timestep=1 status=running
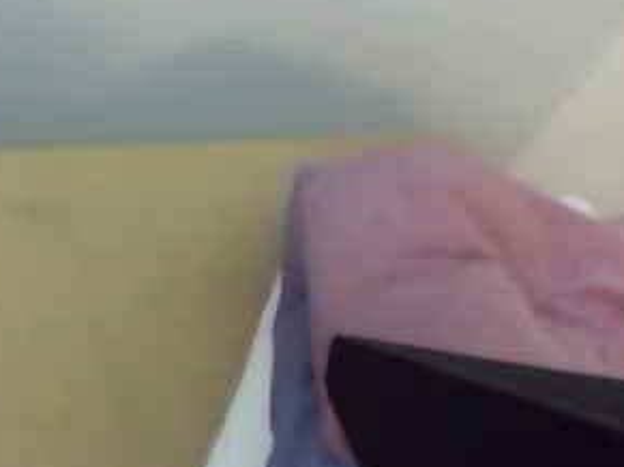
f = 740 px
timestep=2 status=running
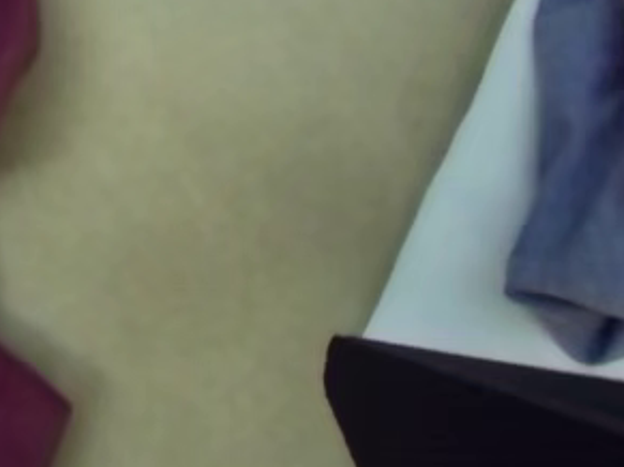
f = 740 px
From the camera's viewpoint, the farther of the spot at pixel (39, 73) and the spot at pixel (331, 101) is the spot at pixel (331, 101).
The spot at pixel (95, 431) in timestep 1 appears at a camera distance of 29.1 cm.
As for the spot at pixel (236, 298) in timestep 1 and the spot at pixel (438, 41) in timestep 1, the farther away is the spot at pixel (438, 41) in timestep 1.
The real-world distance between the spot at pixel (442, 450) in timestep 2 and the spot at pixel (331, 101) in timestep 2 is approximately 15.3 cm.
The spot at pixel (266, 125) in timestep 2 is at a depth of 21.1 cm.
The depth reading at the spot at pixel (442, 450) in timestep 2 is 8.5 cm.
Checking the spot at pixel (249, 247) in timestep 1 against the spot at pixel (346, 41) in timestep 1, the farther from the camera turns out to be the spot at pixel (346, 41) in timestep 1.
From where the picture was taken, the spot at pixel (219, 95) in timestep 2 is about 20.7 cm away.
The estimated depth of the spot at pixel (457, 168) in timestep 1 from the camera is 29.1 cm.
